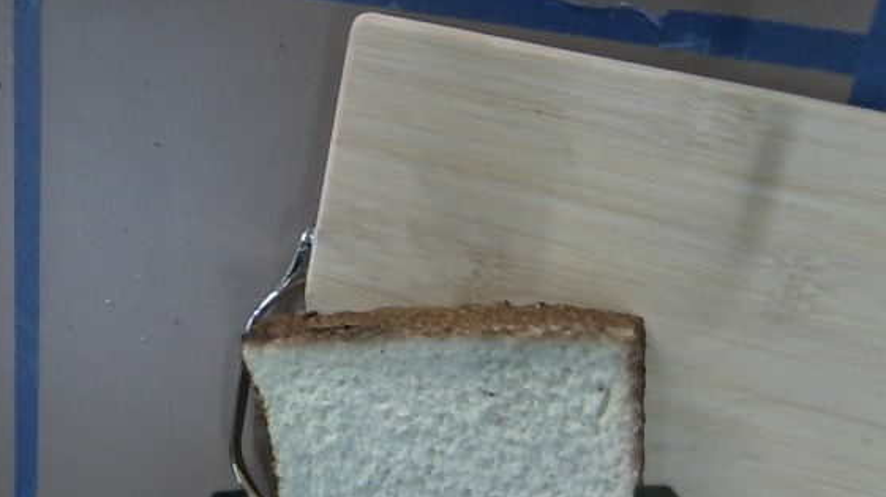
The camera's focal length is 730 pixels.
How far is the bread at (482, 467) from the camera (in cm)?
19.8
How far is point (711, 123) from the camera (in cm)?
17.6
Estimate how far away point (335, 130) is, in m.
0.20
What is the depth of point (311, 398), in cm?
20.4
